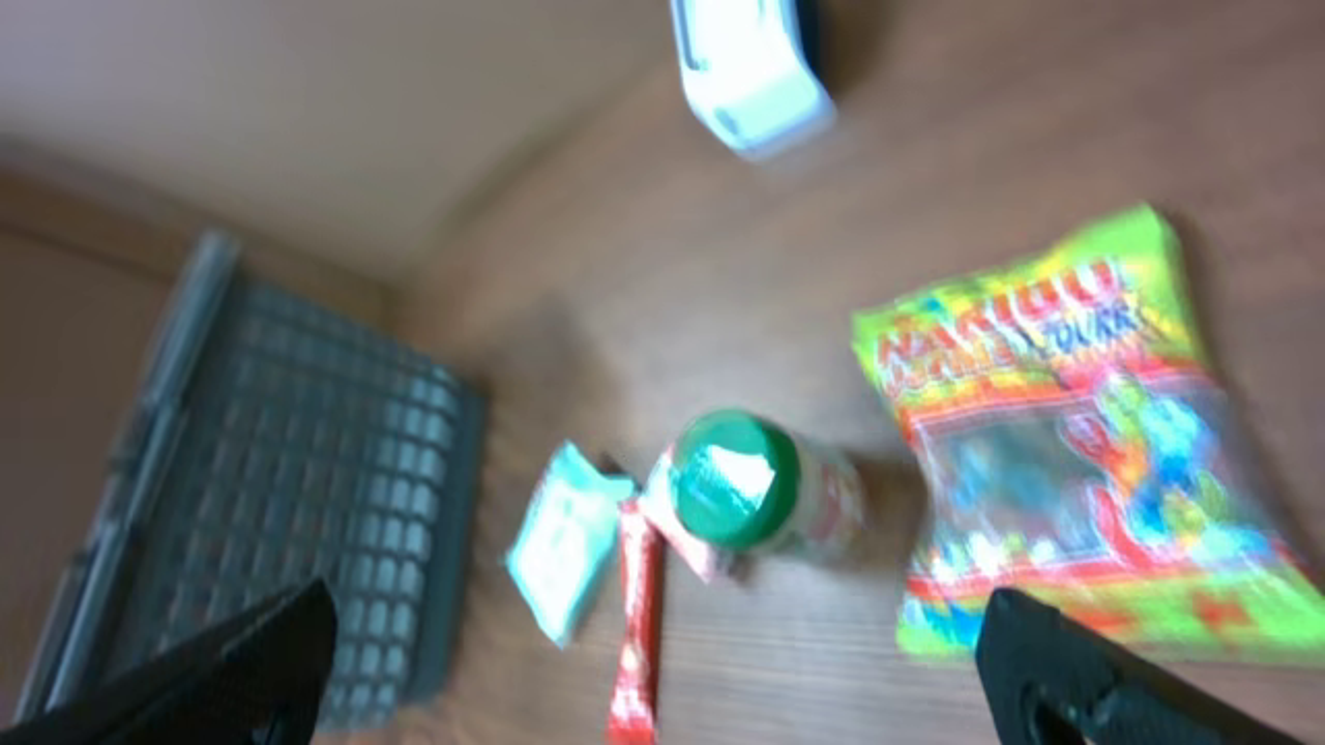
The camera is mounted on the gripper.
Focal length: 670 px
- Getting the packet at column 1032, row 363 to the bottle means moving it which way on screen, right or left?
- left
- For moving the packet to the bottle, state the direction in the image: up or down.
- down
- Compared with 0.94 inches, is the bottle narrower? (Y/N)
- N
